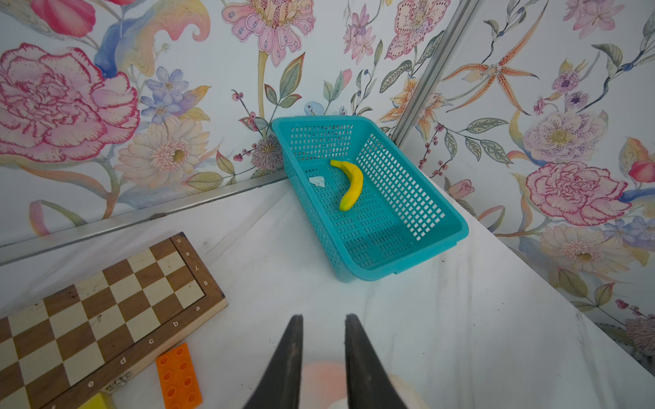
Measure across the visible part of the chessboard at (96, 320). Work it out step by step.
Actual span ≈ 12.3 cm
Endpoints: (78, 282), (126, 381)
Span in the image = √((126 − 78)² + (381 − 282)²) = 110 px
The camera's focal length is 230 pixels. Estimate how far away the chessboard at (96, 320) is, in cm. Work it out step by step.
Distance from the camera = focal length × actual span / span in the image = 230 × 12.3 / 110 = 25.7 cm
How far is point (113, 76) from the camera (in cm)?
28.2
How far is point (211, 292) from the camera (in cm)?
30.3
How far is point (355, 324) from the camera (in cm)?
8.6
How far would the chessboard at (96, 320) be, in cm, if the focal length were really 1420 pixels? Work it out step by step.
Distance from the camera = focal length × actual span / span in the image = 1420 × 12.3 / 110 = 158.8 cm
